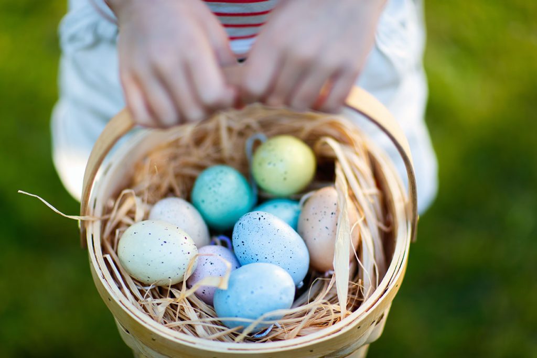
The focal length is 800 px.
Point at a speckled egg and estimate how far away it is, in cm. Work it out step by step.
Position in the image: (325, 226)
Edges: (321, 270), (327, 186)
Size in the image = sqrt((327 - 321)**2 + (270 - 186)**2) = 84 px
Real size ~ 5.8 cm
Distance = focal length * real size / size in the image = 800 * 5.8 / 84 = 55.2 cm
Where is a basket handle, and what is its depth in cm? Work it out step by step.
Position in the image: (354, 102)
Edges: (90, 156), (405, 137)
Size in the image = sqrt((405 - 90)**2 + (156 - 137)**2) = 316 px
Real size ~ 19.6 cm
Distance = focal length * real size / size in the image = 800 * 19.6 / 316 = 49.6 cm
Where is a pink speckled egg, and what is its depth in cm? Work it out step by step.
Position in the image: (211, 269)
Edges: (196, 295), (224, 247)
Size in the image = sqrt((224 - 196)**2 + (295 - 247)**2) = 56 px
Real size ~ 3.7 cm
Distance = focal length * real size / size in the image = 800 * 3.7 / 56 = 52.9 cm
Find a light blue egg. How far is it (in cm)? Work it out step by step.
Position in the image: (255, 294)
Edges: (216, 311), (291, 278)
Size in the image = sqrt((291 - 216)**2 + (311 - 278)**2) = 82 px
Real size ~ 5.1 cm
Distance = focal length * real size / size in the image = 800 * 5.1 / 82 = 49.8 cm
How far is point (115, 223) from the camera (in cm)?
55.0
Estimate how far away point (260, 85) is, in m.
0.461
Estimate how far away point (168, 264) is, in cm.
51.5
